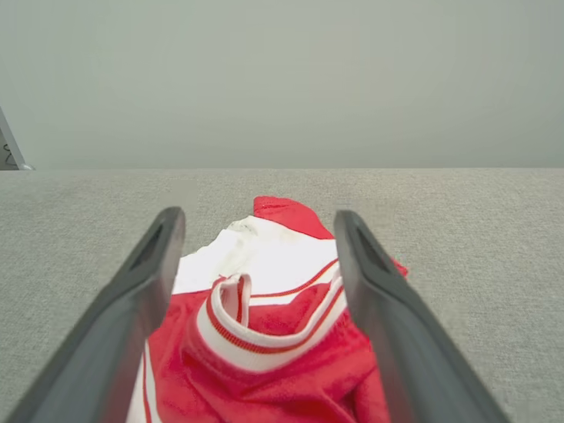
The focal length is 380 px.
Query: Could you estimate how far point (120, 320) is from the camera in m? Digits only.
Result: 0.072
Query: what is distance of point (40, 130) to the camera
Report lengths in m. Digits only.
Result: 0.725
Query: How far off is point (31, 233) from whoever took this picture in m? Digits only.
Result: 0.344
